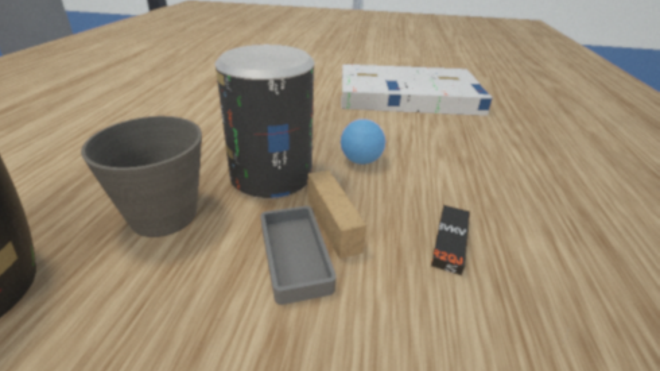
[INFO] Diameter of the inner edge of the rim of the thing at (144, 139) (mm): 71
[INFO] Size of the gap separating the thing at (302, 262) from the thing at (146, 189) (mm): 50
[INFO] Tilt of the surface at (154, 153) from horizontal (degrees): 79
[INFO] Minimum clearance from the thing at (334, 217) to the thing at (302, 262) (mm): 6
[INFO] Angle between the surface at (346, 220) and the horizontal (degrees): 1
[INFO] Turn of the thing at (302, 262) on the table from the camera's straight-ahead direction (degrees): 18
